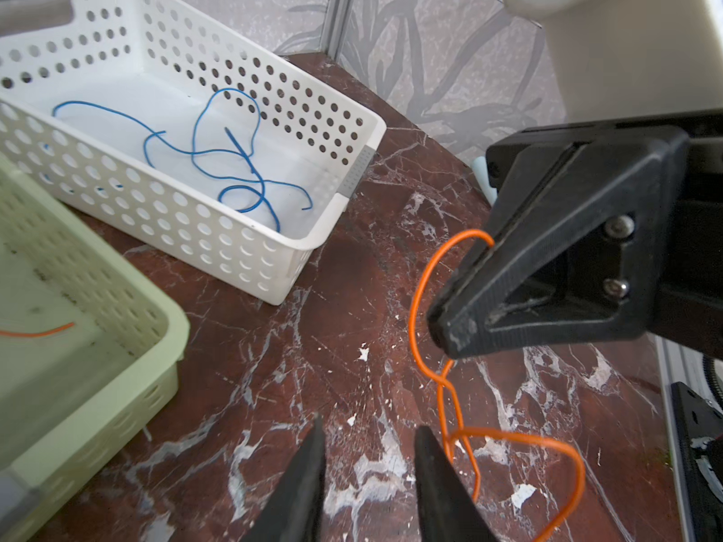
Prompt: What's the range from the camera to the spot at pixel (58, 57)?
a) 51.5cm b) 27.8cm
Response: b)

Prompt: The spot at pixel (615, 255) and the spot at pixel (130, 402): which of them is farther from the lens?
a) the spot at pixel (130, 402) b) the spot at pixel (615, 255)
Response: a)

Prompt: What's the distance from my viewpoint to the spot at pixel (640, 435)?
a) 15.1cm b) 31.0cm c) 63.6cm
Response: b)

